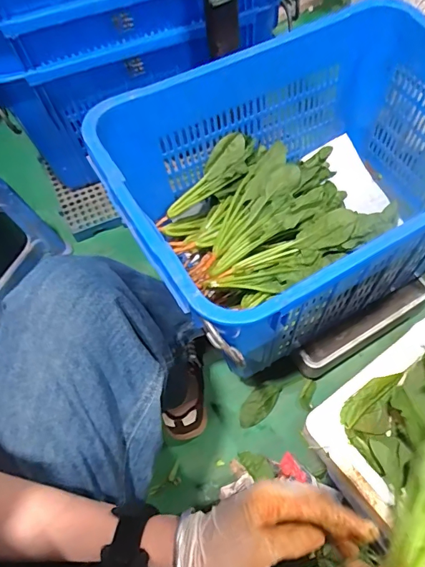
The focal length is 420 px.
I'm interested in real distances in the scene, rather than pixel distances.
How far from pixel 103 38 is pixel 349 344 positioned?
0.685 m

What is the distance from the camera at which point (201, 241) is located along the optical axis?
758 millimetres

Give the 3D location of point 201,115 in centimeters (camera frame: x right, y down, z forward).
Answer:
(-1.3, -26.8, 73.1)

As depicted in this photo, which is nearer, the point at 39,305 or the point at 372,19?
the point at 39,305

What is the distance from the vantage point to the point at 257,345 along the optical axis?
585mm

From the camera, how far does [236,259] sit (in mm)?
682

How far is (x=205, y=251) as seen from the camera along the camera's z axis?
76.5 centimetres

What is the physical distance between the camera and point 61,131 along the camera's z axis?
36.33 inches

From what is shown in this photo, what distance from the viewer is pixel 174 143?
0.743 meters

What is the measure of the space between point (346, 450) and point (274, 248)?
0.359 m

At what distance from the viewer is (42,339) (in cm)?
36.5

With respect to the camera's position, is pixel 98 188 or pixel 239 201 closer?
pixel 239 201

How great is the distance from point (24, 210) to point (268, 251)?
526mm

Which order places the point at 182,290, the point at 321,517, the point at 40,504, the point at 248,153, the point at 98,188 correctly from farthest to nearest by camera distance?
the point at 98,188, the point at 248,153, the point at 182,290, the point at 40,504, the point at 321,517

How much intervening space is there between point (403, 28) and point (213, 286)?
0.544m

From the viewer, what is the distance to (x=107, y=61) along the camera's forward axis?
32.83 inches

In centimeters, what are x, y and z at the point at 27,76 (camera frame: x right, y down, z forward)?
(-30.8, -34.4, 80.7)

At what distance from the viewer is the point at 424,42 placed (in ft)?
2.379

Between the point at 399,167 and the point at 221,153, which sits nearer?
the point at 221,153

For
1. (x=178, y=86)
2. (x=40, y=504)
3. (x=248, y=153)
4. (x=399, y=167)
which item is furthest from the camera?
(x=399, y=167)

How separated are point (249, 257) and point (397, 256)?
22.6 centimetres

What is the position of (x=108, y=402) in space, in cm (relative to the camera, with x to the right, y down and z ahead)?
(-9.6, 11.4, 39.7)

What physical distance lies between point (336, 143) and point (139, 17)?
43.7 cm
